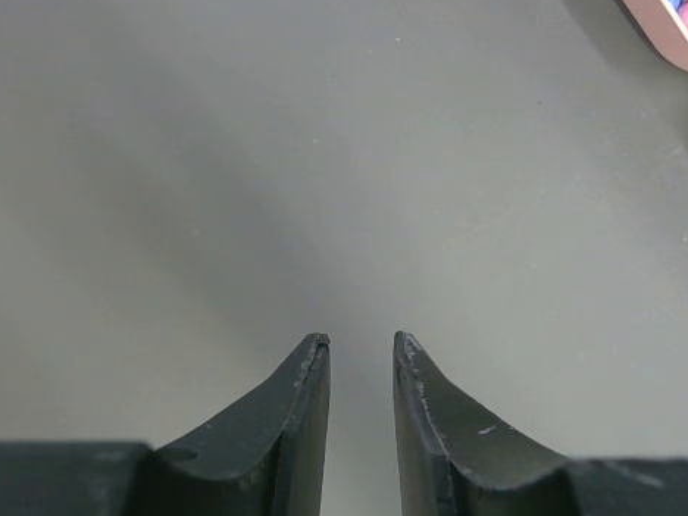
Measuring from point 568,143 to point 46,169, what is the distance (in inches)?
11.19

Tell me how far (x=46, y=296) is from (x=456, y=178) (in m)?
0.249

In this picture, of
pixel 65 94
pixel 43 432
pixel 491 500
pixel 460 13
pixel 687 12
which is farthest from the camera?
pixel 43 432

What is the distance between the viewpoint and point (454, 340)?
12.57 inches

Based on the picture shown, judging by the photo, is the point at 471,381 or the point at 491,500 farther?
the point at 471,381

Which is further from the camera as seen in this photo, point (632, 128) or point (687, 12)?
point (632, 128)

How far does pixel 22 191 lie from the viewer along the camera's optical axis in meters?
0.331

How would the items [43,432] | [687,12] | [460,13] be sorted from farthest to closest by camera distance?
1. [43,432]
2. [460,13]
3. [687,12]

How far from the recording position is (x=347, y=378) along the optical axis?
1.089 ft

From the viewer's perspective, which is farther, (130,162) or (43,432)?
(43,432)

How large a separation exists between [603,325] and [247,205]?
20.5cm

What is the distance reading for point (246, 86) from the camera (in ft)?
0.996

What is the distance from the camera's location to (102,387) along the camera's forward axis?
352mm

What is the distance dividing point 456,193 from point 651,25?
11.6 centimetres

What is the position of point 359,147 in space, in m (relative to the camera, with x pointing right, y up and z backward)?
(0.008, 0.058, -0.303)

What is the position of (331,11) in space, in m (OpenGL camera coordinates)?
(-0.006, 0.124, -0.291)

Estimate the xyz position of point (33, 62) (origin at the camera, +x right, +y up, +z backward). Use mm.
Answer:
(-168, 106, -315)

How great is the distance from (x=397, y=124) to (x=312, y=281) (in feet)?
0.318

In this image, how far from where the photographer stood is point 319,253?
1.043 feet

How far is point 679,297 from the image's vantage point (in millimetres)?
300

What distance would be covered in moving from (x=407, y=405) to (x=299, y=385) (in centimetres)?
2.0

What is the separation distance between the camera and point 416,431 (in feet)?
0.280

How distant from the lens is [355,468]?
0.344 meters
